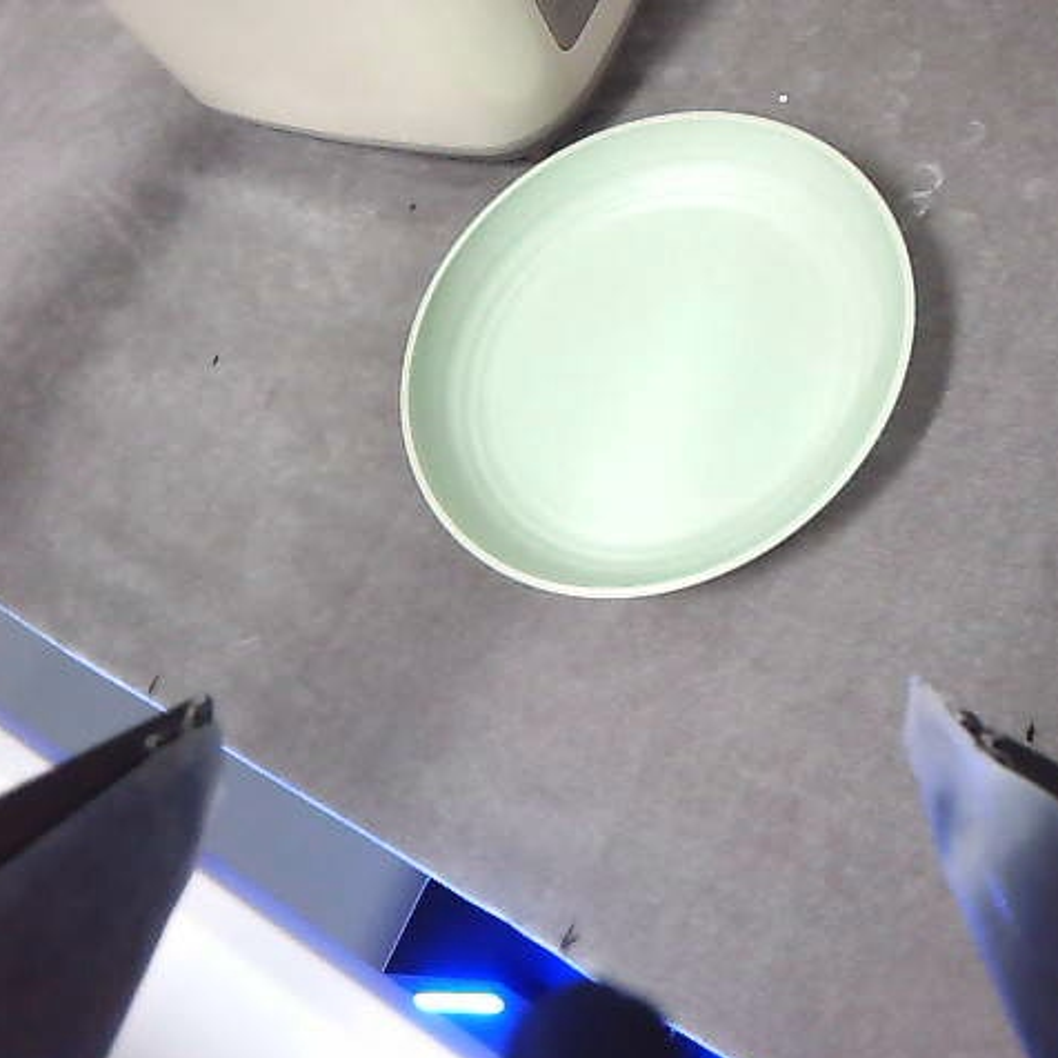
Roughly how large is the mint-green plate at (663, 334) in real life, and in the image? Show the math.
Physical size ≈ 19.7 cm
Edge pixels: (465, 547), (850, 162)
Size in pixels = sqrt((850 - 465)^2 + (547 - 162)^2) = 544 px
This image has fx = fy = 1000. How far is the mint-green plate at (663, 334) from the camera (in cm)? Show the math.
Depth = focal length * physical size / size in pixels = 1000 * 19.7 / 544 = 36.2 cm
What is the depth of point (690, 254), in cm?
39.3
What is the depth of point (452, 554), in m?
0.402
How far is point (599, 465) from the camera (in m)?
0.382
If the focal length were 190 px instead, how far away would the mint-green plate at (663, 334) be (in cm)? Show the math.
Depth = focal length * physical size / size in pixels = 190 * 19.7 / 544 = 6.9 cm
